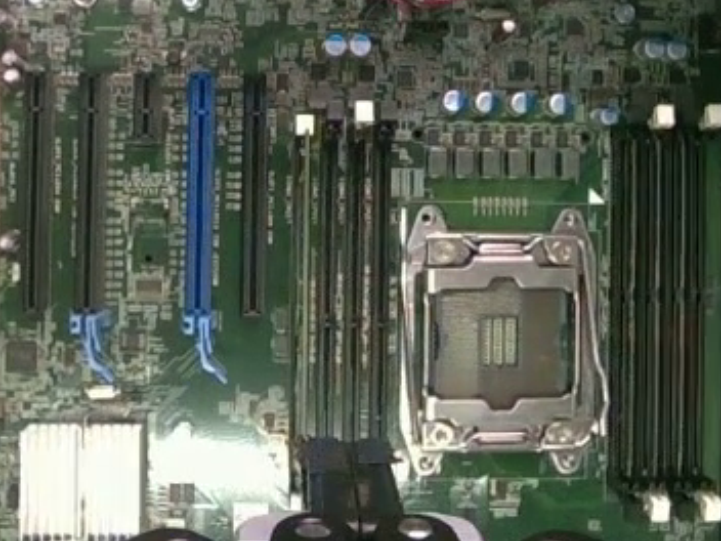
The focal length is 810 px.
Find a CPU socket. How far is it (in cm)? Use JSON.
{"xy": [502, 376], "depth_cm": 31.1}
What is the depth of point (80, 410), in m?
0.305
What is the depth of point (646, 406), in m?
0.313
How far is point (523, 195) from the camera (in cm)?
31.5
